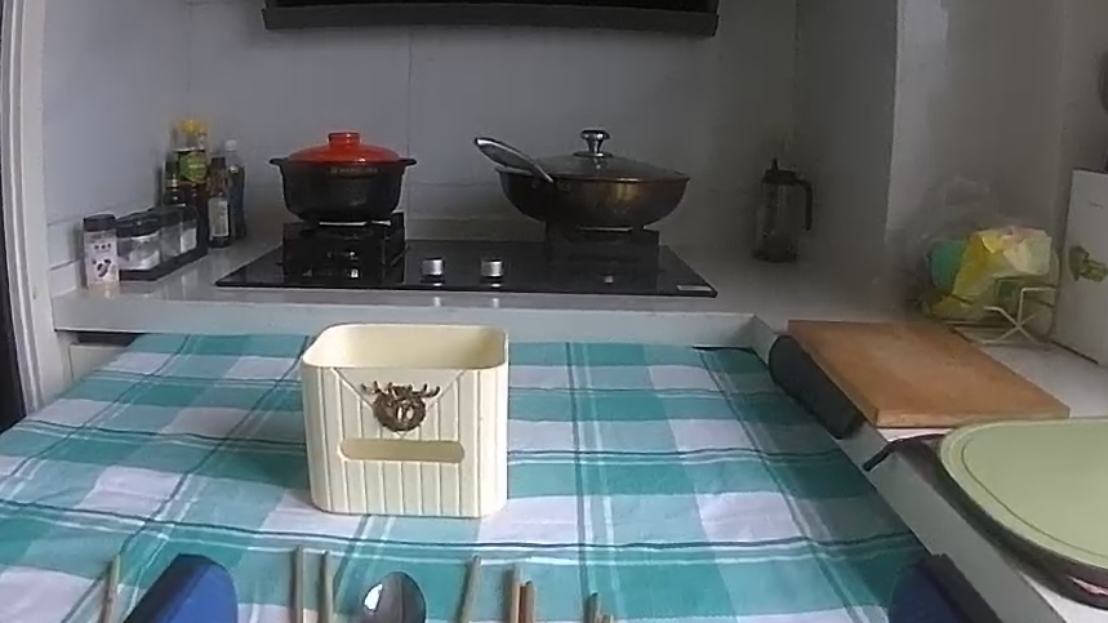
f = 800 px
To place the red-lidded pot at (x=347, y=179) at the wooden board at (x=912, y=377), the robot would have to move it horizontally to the right in the image.
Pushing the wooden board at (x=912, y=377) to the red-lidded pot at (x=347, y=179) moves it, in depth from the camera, farther
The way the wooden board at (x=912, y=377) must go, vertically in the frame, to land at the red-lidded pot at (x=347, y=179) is up.
